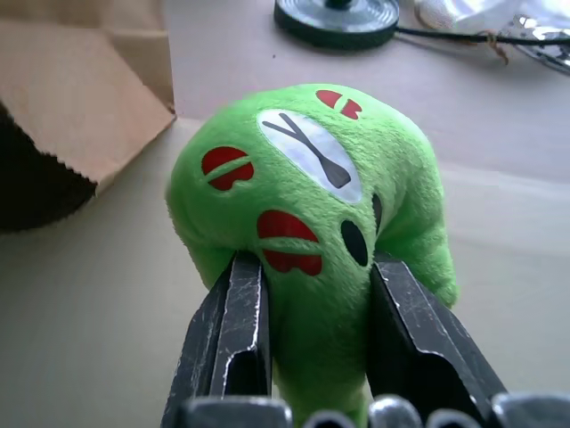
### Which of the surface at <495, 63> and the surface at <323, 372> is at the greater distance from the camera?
The surface at <495, 63>.

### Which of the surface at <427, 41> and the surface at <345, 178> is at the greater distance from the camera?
The surface at <427, 41>.

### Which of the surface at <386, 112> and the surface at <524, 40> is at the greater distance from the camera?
The surface at <524, 40>.

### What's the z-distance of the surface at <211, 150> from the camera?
8.2 cm.

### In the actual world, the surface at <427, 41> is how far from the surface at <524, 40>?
8.9 cm.

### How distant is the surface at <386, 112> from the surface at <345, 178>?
3.0 cm.

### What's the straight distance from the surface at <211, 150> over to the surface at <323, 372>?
5.6 cm.

